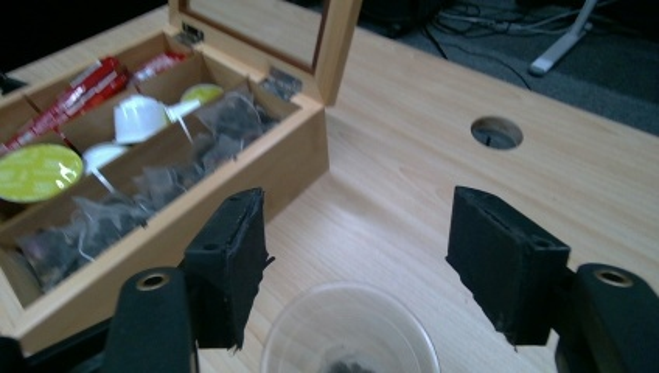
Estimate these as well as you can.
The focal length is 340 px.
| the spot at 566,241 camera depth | 261 millimetres |
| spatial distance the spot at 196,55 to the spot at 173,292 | 311 millimetres |
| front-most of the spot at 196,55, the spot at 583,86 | The spot at 196,55 |
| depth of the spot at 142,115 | 271 millimetres |
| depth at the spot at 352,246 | 269 millimetres |
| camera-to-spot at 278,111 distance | 285 millimetres |
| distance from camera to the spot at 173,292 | 61 millimetres |
